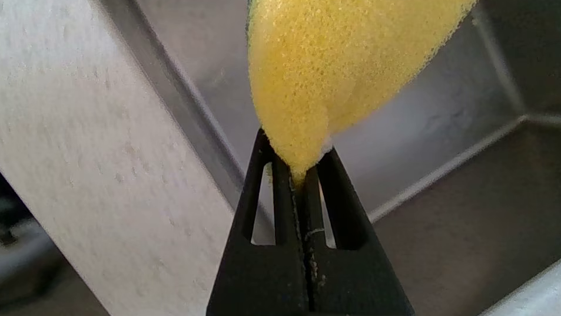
Question: Estimate the distance between the camera and point x=70, y=205. Tell me briefly.
Answer: I'd say 8.8 inches.

Question: Estimate the distance between the camera and point x=103, y=18. Tell me briefly.
Answer: I'd estimate 8.5 inches.

Question: Point x=158, y=299: less than 16 inches from camera?
Answer: Yes.

Question: Along the viewing direction, how far away is point x=519, y=184? Tell me briefly.
Answer: The camera is 17.1 inches from point x=519, y=184.

